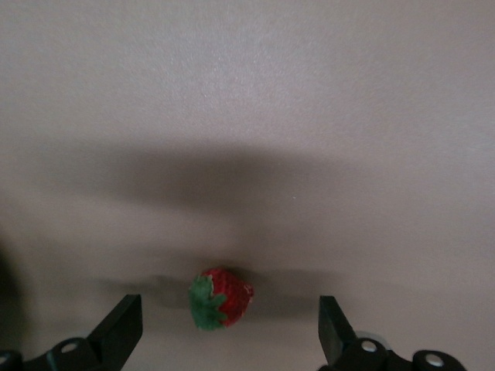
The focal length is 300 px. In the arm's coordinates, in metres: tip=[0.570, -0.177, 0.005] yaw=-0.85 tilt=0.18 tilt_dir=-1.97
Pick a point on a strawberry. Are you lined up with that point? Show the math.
Strawberry: at (220, 297)
Going straight down, the gripper lands at: (231, 302)
Error right in the image ≈ -0.005 m
Error up in the image ≈ 0.010 m
Image right, in the arm's axes = (cos(yaw), sin(yaw)) = (cos(-0.85), sin(-0.85)) = (0.660, -0.751)
Image up, in the arm's axes = (-sin(yaw), cos(yaw)) = (0.751, 0.660)
Move = error right · image right + error up · image up = -0.005 · (0.660, -0.751) + 0.010 · (0.751, 0.660) = (0.004, 0.010) m
New position = tip + move = (0.570, -0.177) + (0.004, 0.010) = (0.574, -0.167) m
Distance to move = √(0.004² + 0.010²) = 0.011 m
Lined up (within 0.02 m)? 0.011 < 0.02, so yes
